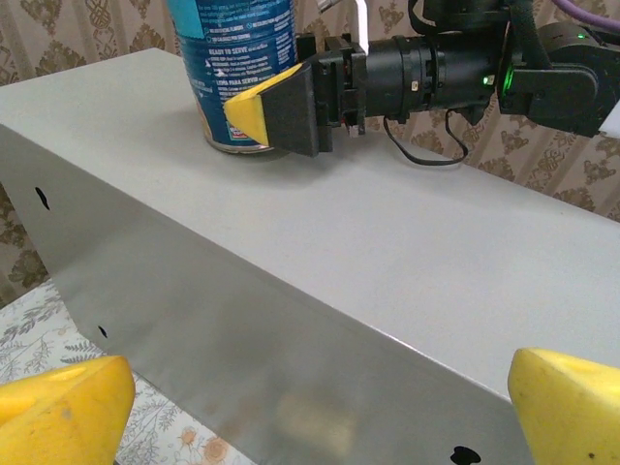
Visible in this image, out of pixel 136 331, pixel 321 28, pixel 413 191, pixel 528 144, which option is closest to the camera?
pixel 413 191

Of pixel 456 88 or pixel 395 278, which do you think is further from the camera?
pixel 456 88

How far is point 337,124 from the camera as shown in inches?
10.33

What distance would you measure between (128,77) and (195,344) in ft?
0.894

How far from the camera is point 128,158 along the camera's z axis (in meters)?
0.280

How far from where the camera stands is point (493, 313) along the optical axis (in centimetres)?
21.7

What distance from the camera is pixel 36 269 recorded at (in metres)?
0.595

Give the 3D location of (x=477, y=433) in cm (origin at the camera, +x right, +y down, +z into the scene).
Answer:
(8.8, 10.8, 20.2)

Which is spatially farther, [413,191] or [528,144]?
[528,144]

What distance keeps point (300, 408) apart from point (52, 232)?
29.0 cm

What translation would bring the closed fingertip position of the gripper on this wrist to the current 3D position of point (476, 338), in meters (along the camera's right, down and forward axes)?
(0.086, 0.023, 0.109)

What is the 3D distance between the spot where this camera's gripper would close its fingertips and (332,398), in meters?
0.186

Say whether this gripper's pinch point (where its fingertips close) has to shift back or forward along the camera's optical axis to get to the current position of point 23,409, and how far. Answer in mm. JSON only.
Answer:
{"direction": "back", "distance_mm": 23}

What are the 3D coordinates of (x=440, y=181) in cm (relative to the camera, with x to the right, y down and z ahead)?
(10.6, -4.3, 31.4)

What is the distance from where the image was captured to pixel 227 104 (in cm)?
25.7

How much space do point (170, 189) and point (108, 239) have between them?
0.090 meters

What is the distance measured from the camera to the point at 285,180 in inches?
11.28

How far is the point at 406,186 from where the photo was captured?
302mm

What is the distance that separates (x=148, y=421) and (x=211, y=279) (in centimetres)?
32.7

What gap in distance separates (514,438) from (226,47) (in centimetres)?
27.5

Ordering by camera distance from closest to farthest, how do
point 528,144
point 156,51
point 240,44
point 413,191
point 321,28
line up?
point 240,44, point 413,191, point 156,51, point 528,144, point 321,28

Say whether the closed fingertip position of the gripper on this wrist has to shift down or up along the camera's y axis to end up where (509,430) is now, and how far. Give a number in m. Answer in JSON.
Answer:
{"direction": "down", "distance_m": 0.065}

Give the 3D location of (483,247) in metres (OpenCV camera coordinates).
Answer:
(0.118, 0.010, 0.259)

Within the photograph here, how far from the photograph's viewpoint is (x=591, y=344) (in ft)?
0.685

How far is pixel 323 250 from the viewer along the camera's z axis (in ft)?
0.776

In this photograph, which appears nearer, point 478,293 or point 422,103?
point 478,293

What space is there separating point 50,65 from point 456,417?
0.602 metres
